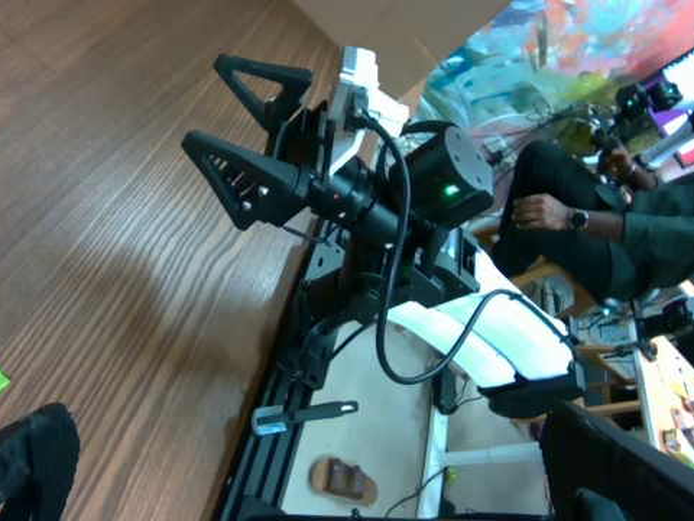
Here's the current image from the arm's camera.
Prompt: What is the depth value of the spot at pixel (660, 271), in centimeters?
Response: 131.7

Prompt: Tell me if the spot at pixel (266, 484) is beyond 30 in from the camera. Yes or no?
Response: No

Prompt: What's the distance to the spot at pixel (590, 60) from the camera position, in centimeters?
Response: 225.6

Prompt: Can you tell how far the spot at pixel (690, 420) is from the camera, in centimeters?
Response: 140.2

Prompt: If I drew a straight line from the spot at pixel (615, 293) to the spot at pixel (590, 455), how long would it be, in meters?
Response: 1.487

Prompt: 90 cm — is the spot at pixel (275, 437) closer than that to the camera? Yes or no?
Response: Yes

